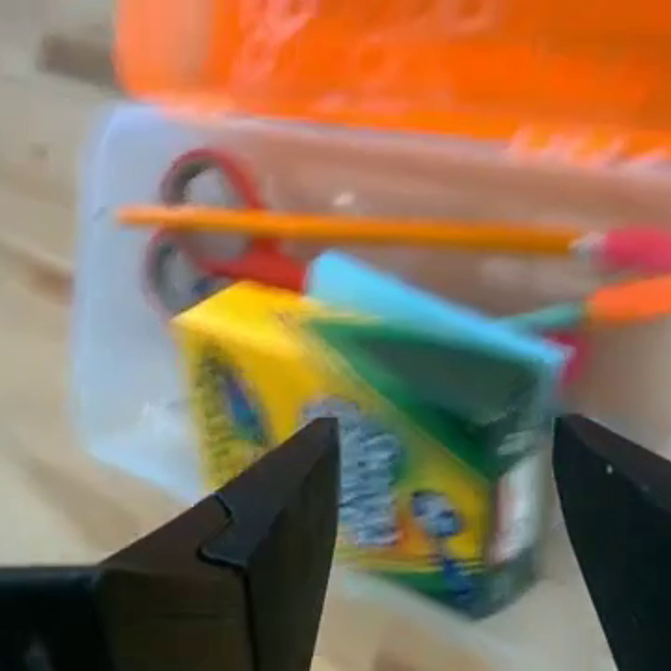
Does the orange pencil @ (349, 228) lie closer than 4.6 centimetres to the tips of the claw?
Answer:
No
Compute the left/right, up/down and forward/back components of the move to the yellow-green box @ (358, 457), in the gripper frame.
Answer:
Left 2.1 centimetres / down 2.7 centimetres / forward 3.7 centimetres
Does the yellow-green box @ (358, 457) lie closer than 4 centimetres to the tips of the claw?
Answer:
No
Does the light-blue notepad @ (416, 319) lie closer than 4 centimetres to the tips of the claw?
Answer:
No
